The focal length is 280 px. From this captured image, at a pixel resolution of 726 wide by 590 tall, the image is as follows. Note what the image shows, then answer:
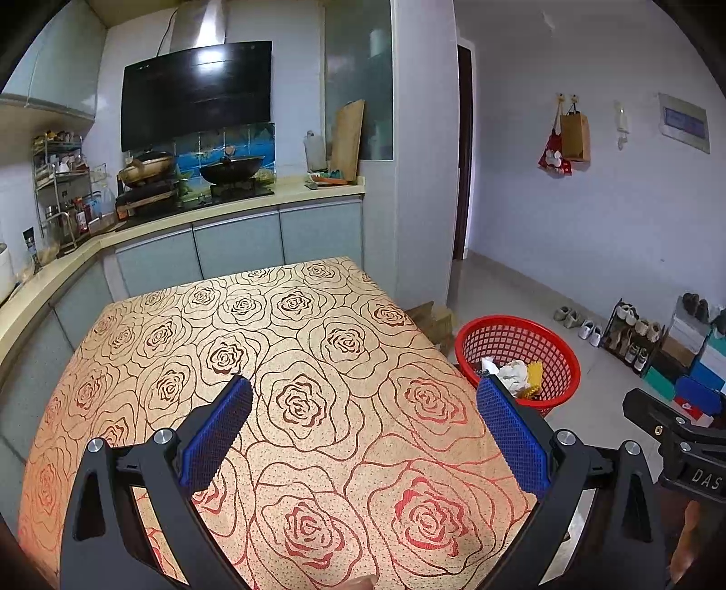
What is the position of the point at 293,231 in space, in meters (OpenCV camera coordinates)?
(-0.290, -0.291, 1.120)

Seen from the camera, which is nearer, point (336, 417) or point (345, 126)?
point (336, 417)

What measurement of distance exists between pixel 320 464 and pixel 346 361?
152mm

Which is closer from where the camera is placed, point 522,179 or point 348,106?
point 348,106

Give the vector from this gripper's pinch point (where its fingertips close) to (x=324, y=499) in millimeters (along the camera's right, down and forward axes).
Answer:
(-33, 134, 62)

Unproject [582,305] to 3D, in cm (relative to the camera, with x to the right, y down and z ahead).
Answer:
(158.8, 3.0, 156.7)

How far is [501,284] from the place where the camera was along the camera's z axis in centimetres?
203.2

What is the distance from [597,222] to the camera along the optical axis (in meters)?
1.301

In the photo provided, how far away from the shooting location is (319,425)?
0.873ft

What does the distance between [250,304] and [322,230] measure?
0.765 metres

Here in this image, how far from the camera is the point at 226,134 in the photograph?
3.968ft

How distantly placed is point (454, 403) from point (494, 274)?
2189 mm

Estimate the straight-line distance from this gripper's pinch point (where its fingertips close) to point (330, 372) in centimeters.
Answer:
21.8

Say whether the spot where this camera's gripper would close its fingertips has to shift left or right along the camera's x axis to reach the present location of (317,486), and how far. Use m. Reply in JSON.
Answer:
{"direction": "left", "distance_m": 0.039}

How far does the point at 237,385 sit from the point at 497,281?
2299 millimetres

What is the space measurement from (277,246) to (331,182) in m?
0.382

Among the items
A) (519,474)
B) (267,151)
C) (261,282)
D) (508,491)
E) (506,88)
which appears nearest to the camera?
(519,474)

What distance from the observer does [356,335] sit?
1.322 ft

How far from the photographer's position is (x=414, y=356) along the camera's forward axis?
362 mm

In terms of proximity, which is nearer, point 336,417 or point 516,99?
point 336,417

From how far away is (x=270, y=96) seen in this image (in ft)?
3.731

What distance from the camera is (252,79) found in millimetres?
1039

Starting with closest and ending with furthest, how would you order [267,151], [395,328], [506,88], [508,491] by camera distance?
[508,491], [395,328], [267,151], [506,88]

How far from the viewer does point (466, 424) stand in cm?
26.0

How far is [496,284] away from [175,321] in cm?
213.3

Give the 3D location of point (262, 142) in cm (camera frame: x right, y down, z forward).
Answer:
(-57.0, -90.2, 133.3)

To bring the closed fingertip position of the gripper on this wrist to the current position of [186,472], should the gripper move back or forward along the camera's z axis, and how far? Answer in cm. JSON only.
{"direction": "back", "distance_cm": 7.7}
